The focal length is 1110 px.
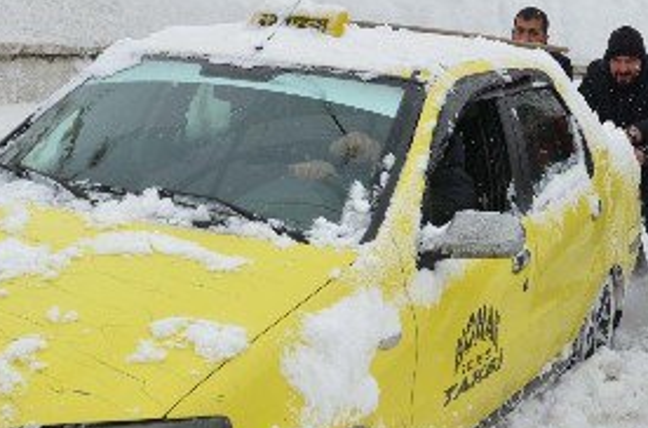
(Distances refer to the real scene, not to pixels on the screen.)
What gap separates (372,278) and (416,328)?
0.24 m

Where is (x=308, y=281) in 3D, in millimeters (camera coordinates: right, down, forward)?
(-43, 189, 3130)

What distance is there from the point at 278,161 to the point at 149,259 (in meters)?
0.71

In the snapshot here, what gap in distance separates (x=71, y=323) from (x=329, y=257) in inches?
32.0

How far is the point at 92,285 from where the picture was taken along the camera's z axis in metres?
3.02

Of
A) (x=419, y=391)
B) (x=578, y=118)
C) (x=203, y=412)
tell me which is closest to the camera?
(x=203, y=412)

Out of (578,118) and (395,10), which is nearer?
(578,118)

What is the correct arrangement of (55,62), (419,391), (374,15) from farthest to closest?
(374,15)
(55,62)
(419,391)

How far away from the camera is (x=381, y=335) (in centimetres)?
320

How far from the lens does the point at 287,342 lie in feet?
9.44

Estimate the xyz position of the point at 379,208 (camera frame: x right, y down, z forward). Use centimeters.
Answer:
(17, -2, 352)

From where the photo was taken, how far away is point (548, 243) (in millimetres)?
4417

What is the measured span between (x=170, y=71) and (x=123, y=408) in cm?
197

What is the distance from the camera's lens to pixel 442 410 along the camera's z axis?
3.59 meters

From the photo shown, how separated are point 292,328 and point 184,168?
40.6 inches

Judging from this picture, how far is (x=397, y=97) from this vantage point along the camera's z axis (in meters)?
3.92

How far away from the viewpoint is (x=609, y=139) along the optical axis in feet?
18.4

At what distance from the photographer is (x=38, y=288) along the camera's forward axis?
3.00 m

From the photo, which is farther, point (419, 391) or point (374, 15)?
point (374, 15)

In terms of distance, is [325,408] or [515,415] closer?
[325,408]

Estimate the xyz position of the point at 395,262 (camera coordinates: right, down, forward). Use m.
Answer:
(0.22, 0.15, 3.39)

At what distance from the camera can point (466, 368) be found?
3735 millimetres

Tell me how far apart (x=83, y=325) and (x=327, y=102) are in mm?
1447
